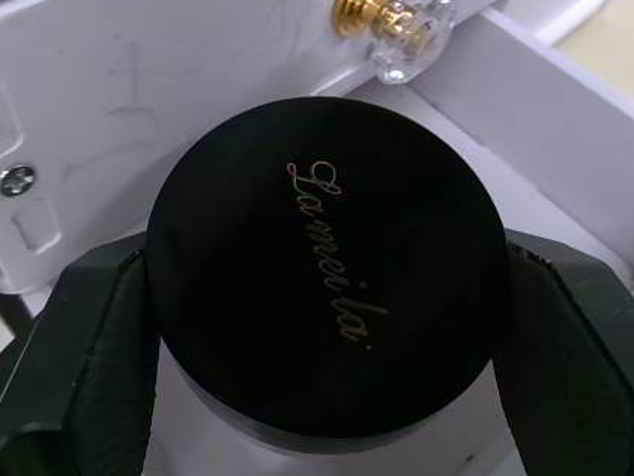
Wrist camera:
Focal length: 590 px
Now find how far the spot at 377,302 is from the small round black-lidded compact at 331,269. Use centimeters.
Roughly 0.8 cm.
Please tell me the depth of the spot at 35,69 as seen from the camera. Use centimeters.
Maybe 7.0 cm.
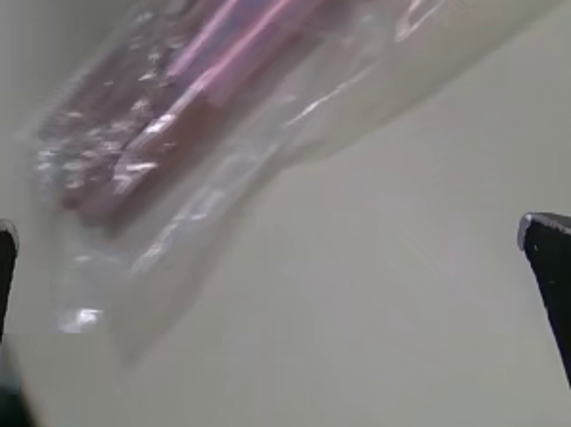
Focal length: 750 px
Now find how far the bag at 242,27 is from the spot at 487,23. Use centimeters.
Roughly 6.8 cm.
Please tell me the depth of the bag at 242,27 as seen from the camera. Use centimeters.
Maybe 20.8 cm.
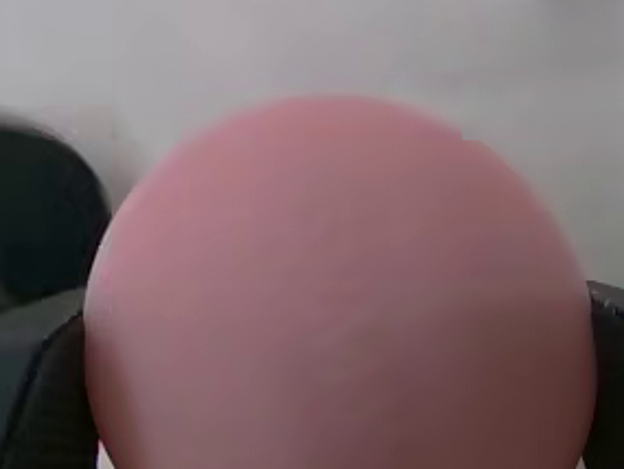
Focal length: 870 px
Now find how far the round pink-beige makeup sponge at 336,345 is from the spot at 555,467. Use centimeters.
Roughly 2.4 cm.
Please tell me the depth of the spot at 217,196 as seen from the camera. Use centimeters.
Maybe 8.6 cm.
